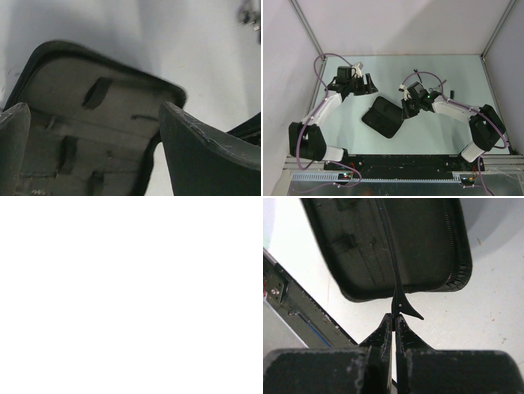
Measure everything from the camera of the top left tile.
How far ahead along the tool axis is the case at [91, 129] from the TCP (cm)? ~7.3 cm
